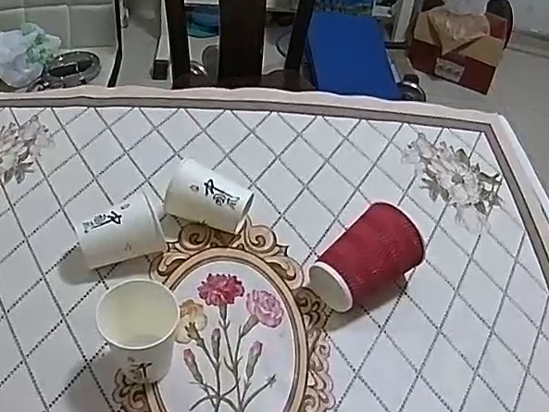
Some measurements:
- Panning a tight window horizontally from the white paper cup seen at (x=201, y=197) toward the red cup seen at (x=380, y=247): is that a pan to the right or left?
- right
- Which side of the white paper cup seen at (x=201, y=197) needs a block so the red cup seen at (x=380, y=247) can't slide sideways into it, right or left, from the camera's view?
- right
